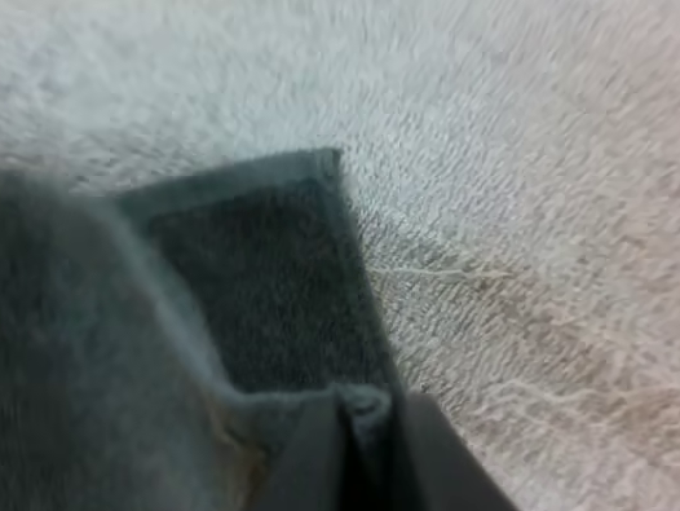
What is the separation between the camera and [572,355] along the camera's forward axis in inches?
10.93

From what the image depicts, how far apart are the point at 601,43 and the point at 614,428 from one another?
13.3 cm

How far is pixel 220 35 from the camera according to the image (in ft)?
0.933

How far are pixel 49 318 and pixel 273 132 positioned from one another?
116 mm

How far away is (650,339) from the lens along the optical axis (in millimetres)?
275

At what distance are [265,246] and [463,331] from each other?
0.079 metres

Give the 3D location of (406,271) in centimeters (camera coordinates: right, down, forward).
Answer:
(2.4, 0.6, 28.3)

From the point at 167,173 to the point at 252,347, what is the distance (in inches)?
2.83

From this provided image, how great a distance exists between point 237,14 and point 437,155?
0.289ft

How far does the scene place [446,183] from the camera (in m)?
0.280

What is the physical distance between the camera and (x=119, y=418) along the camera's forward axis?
303 mm

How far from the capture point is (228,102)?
0.285 metres

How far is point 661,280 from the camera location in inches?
10.78

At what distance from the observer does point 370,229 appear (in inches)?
11.10

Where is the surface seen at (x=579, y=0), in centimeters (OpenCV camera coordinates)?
(8.2, -8.7, 27.2)

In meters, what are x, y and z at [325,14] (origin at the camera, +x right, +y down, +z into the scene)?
(-0.005, -0.086, 0.281)

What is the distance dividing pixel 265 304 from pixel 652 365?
0.451 feet

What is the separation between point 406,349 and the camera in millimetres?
282
